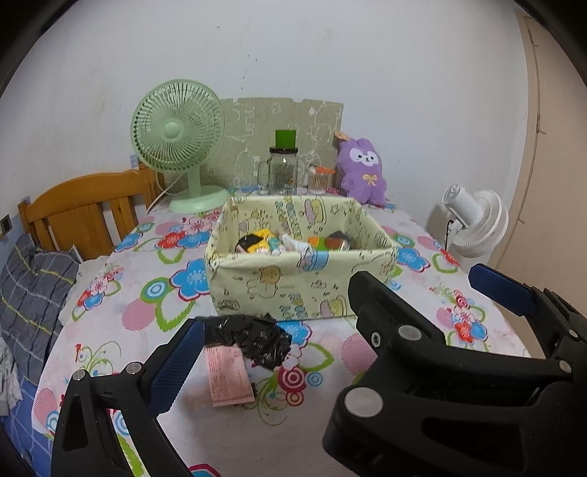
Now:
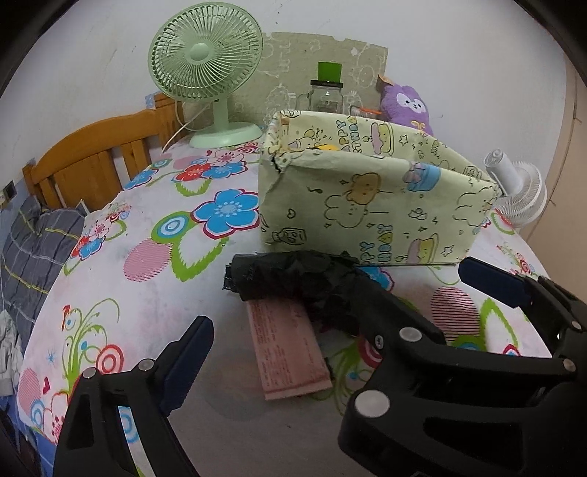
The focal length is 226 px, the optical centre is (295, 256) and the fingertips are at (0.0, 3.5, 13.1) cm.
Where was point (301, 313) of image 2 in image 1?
[237, 354]
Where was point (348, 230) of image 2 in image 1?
[267, 299]
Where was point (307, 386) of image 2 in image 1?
[239, 399]
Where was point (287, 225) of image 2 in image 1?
[226, 298]
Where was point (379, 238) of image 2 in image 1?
[293, 303]
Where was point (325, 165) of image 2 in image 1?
[240, 265]
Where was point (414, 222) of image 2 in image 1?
[317, 290]
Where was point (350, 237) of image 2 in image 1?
[270, 304]
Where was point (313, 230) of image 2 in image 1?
[243, 301]
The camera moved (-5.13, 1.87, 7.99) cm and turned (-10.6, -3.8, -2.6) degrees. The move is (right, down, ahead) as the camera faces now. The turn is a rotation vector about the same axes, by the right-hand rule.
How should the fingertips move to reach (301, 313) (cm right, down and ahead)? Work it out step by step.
Match in image 1: (237, 354)
Lens distortion: too large to triangulate
Estimated depth ≈ 14.6 cm
Right of the camera = (x - centre x) * depth / focal length = (301 - 295) * 14.6 / 226 = 0.4 cm
Down from the camera = (y - centre y) * depth / focal length = (313 - 256) * 14.6 / 226 = 3.7 cm
From the fingertips = (right, down, depth) - fingertips = (0.4, 3.7, 14.6) - (0.0, 3.5, 13.1) = (0.4, 0.2, 1.5) cm
If I closed now, would that point be between the fingertips? maybe
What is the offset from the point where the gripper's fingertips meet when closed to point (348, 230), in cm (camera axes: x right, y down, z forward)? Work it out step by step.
Match in image 1: (267, 299)
Lens distortion: small
With the camera's turn undone = (267, 299) rotated by (10.6, 3.8, 2.6) degrees = (282, 256)
Shift in x = 282 - 348 = -66 px
Pixels from centre = 282 - 295 = -13 px
Depth = (focal length * move right - pixels from centre * move ahead) / shift = (226 * (-5.13) - (-13) * 7.99) / (-66) = (-1159.38 - (-103.87)) / (-66) = -1055.51 / (-66) = 16.0 cm
Right of the camera = (x - centre x) * depth / focal length = (348 - 295) * 16.0 / 226 = 3.8 cm
Down from the camera = (y - centre y) * depth / focal length = (230 - 256) * 16.0 / 226 = -1.8 cm
From the fingertips = (right, down, depth) - fingertips = (3.8, -1.8, 16.0) - (0.0, 3.5, 13.1) = (3.8, -5.3, 2.9) cm
If I closed now, would that point be between the fingertips? no
